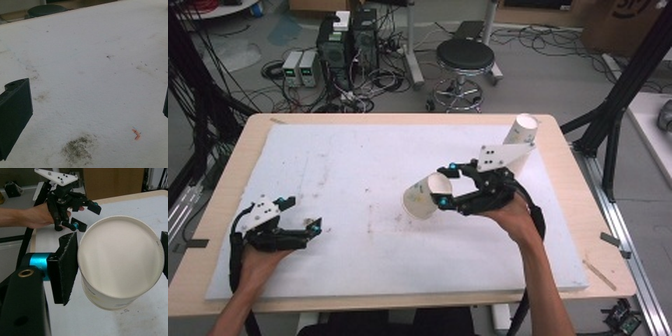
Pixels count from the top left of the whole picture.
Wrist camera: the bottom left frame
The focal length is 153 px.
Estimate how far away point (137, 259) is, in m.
0.10
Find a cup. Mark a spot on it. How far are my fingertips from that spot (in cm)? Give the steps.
Where the fingertips would meet: at (118, 260), depth ≈ 11.2 cm
Cup: at (119, 262), depth ≈ 9.6 cm
Forward = object depth − fingertip depth = 9.6 − 11.2 = -1.6 cm
Right of the fingertips ≈ -0.1 cm
Down from the fingertips ≈ 0.0 cm
Total distance = √(forward² + right² + down²) = √((-1.6)² + (-0.1)² + 0.0²) = 1.6 cm
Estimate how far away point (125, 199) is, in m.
0.64
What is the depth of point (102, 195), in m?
1.83
